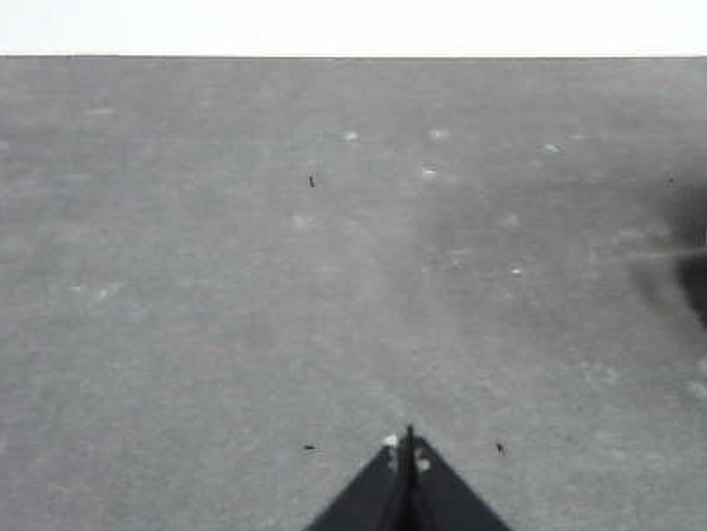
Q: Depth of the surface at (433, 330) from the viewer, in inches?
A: Depth: 14.8 in.
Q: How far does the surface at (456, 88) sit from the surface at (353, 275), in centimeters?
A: Best guess: 32.3 cm.
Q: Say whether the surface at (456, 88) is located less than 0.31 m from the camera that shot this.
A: no
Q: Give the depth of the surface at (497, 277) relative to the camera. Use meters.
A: Close to 0.418 m.
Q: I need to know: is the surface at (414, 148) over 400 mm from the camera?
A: yes
